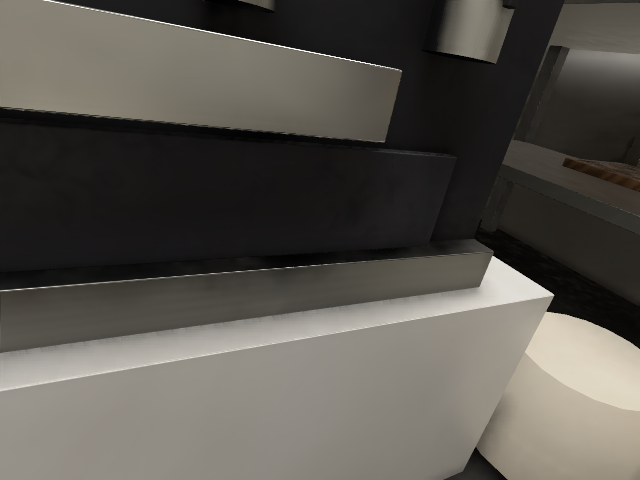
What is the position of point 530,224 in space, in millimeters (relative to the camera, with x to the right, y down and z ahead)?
(1073, -79, 1979)

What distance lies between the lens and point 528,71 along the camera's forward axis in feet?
1.53

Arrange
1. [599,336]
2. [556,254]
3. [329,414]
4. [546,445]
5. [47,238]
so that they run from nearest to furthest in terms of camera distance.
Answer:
1. [47,238]
2. [329,414]
3. [546,445]
4. [599,336]
5. [556,254]

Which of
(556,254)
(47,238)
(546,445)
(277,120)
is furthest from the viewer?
(556,254)

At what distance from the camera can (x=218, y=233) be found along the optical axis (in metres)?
0.37

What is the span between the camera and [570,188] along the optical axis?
1038 mm

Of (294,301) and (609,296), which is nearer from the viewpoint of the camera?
(294,301)

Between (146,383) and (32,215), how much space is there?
0.540ft

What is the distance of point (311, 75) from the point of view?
11.22 inches

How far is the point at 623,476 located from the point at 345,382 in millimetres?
546

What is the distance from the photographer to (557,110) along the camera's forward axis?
183.4cm

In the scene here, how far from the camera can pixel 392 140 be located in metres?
0.43

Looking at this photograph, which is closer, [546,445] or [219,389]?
[219,389]

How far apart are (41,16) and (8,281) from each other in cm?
20.1

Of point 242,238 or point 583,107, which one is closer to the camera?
point 242,238

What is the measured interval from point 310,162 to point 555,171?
3.828ft

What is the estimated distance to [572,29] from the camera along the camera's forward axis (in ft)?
4.18

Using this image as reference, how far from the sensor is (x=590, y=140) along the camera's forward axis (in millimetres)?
1712

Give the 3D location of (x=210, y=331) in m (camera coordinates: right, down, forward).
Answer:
(-0.107, 0.089, 0.379)

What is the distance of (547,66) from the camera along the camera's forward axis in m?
1.75

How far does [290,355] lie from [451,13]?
34.9 centimetres

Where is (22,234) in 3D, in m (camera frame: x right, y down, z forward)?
(-0.231, -0.004, 0.302)

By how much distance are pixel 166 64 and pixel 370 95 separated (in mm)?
154
